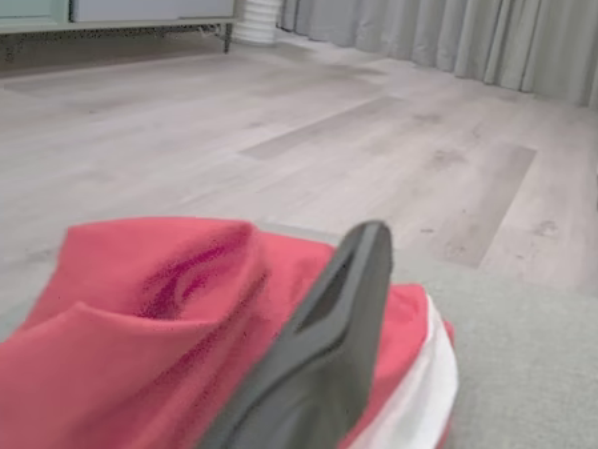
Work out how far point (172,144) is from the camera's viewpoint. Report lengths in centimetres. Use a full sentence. The z-distance from the camera to point (172,144) is 185.7 centimetres.
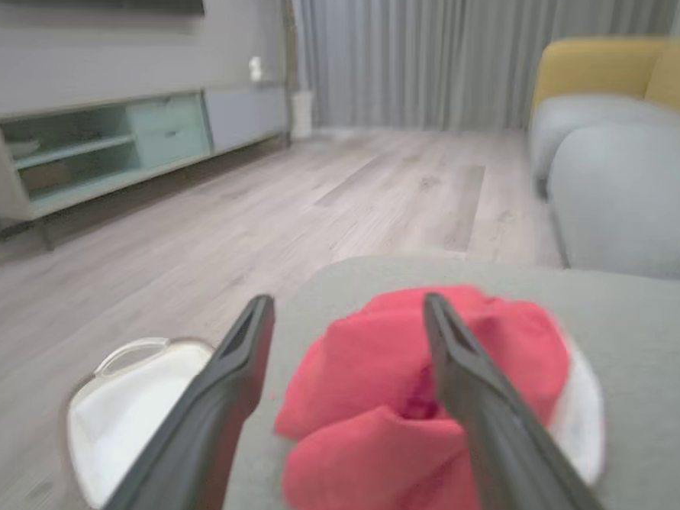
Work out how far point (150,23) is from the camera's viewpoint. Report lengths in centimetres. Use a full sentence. The z-distance from the camera to point (150,23) is 208.1 centimetres.
